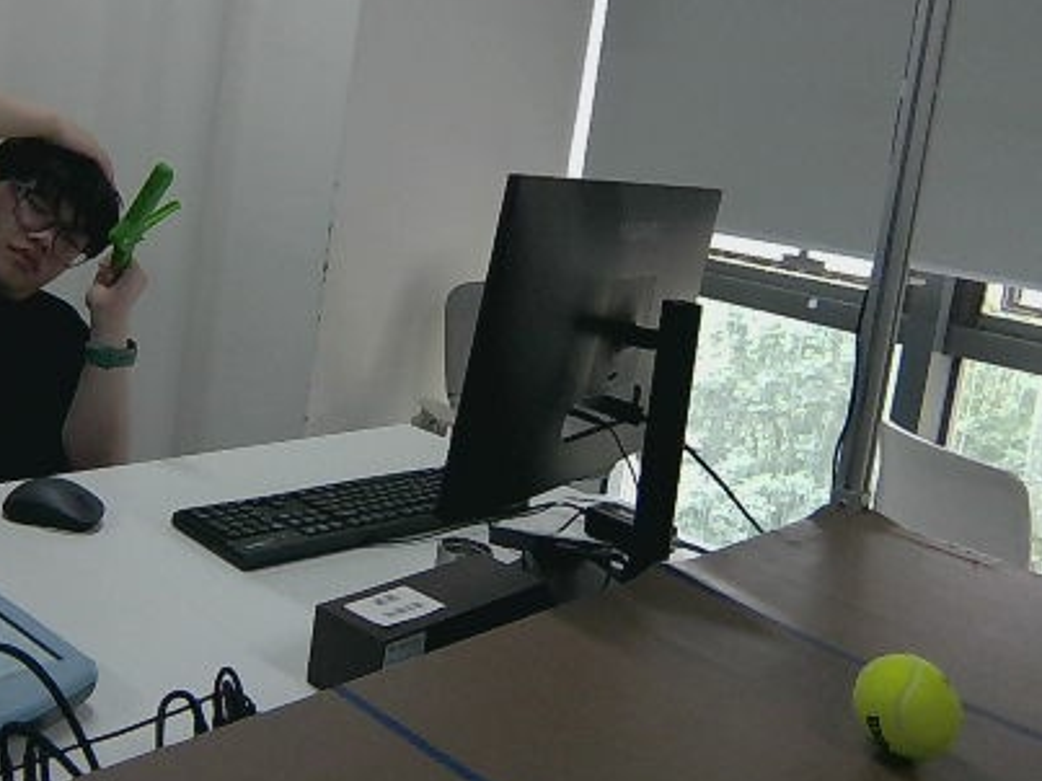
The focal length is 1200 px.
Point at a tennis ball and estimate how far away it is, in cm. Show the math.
Pixel: (908, 707)
Edge pixels: (868, 731), (945, 680)
Span in the image = sqrt((945 - 868)^2 + (731 - 680)^2) = 92 px
Real span: about 6.2 cm
Distance from the camera = focal length * real span / span in the image = 1200 * 6.2 / 92 = 80.9 cm
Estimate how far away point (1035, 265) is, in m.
2.445
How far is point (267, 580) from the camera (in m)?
1.208
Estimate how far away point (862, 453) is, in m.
1.339
